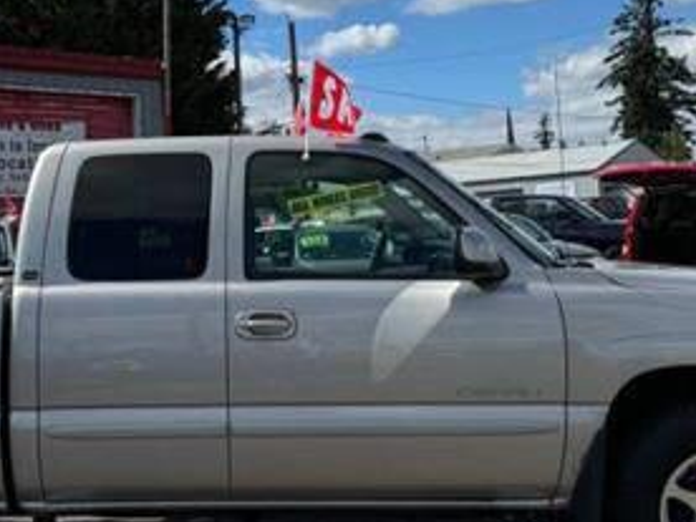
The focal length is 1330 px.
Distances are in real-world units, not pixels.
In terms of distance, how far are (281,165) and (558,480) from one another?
5.26ft

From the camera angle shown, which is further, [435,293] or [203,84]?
[203,84]

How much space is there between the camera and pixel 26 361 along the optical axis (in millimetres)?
4977

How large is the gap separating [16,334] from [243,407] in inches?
35.4

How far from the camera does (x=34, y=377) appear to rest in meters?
4.99

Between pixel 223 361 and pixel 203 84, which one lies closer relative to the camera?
pixel 223 361

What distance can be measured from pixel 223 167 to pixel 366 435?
1182 mm

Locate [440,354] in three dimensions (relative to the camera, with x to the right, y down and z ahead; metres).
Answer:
(0.34, 0.35, 5.11)

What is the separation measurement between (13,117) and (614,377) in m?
15.5

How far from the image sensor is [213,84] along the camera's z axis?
4512 centimetres

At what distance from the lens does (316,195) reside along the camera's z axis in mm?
5353

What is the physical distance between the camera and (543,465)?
518 cm

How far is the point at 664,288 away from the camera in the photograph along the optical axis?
532 centimetres

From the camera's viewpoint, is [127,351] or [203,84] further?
[203,84]

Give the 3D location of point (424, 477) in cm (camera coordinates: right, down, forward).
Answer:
(28, 81, 514)

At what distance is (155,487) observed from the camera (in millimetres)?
5106

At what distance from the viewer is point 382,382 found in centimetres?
509

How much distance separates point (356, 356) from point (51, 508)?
131 cm

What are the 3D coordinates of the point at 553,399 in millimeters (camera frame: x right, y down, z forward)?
(763, 513, 5170)

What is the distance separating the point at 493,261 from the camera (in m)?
5.09

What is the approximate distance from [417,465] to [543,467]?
48 cm
